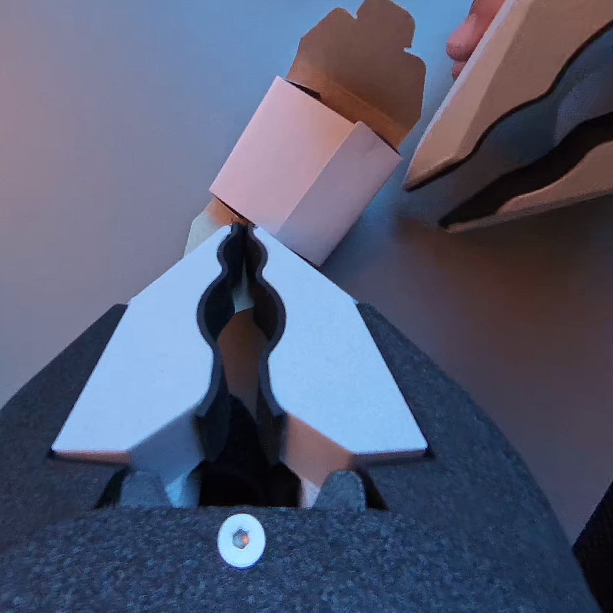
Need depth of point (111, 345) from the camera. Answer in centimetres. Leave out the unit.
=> 8.0
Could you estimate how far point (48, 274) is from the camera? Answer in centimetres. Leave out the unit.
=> 13.5
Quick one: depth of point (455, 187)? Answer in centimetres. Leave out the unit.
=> 16.5
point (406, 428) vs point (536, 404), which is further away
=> point (536, 404)
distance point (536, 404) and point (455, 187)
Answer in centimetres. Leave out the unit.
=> 8.8
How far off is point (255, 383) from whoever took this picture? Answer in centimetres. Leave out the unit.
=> 14.6
